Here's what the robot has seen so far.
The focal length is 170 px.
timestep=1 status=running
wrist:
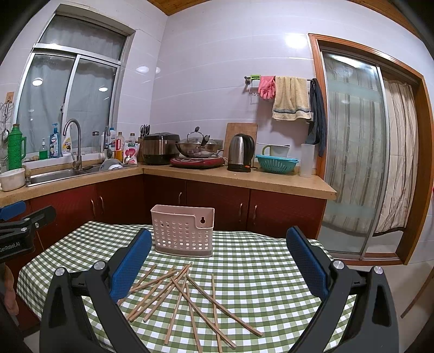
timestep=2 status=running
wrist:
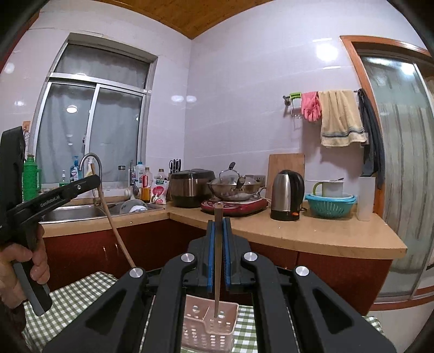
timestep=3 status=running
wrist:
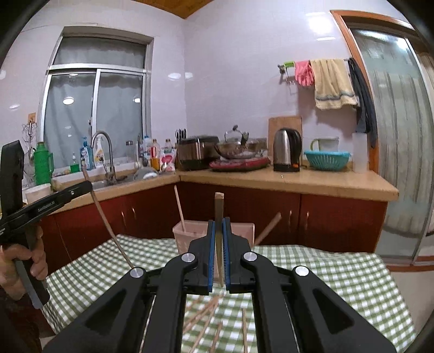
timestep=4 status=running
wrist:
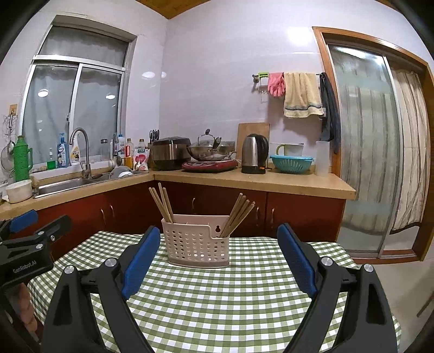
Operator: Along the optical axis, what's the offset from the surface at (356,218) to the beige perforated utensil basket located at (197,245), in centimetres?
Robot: -71.4
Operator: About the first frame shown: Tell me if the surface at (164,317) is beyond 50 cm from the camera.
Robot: No
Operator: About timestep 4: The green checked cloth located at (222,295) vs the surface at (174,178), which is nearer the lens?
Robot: green checked cloth located at (222,295)
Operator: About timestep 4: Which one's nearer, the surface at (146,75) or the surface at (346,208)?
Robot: surface at (346,208)
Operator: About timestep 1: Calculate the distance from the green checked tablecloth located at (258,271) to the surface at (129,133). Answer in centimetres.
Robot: 148.4
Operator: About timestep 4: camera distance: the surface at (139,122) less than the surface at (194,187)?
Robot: No
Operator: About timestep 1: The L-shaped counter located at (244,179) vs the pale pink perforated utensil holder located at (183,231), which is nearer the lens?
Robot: pale pink perforated utensil holder
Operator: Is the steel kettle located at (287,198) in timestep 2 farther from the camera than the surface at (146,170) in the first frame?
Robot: No
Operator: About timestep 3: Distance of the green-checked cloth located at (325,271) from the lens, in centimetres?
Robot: 33.3
